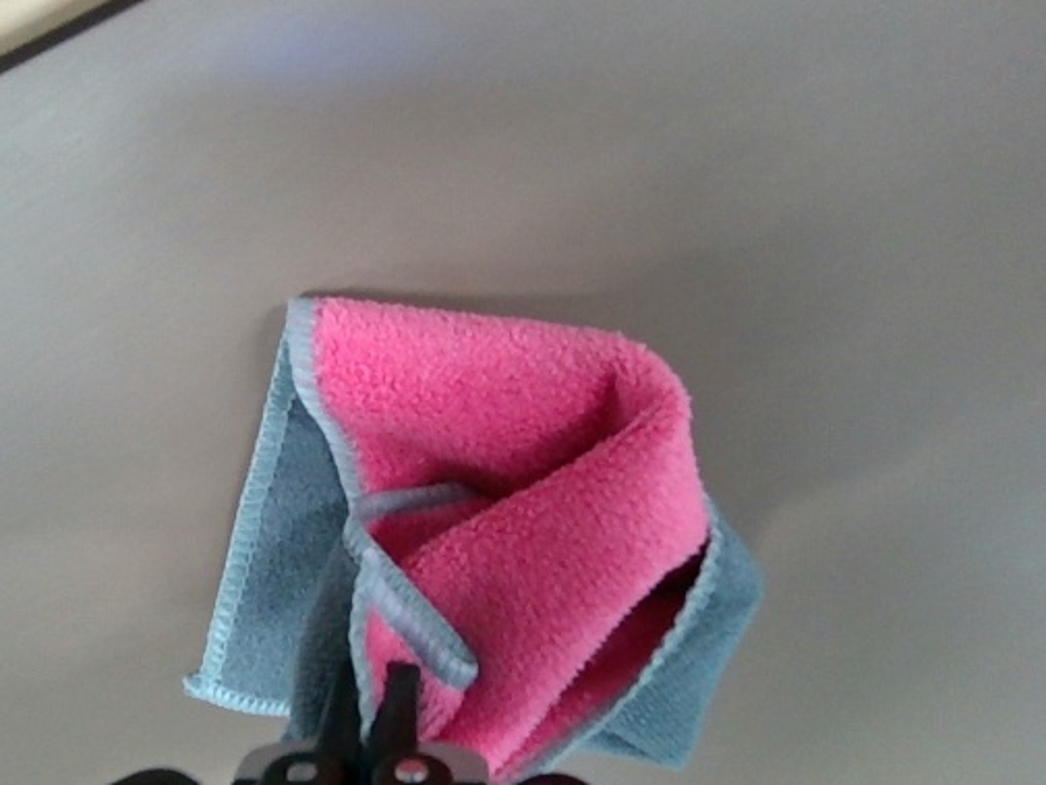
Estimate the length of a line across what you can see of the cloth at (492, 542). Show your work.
Physical size: about 13.3 cm
Edge pixels: (245, 485), (757, 605)
Size in the image = sqrt((757 - 245)^2 + (605 - 485)^2) = 526 px
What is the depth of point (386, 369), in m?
0.17
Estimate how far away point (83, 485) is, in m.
0.19
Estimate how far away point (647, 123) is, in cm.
17.8
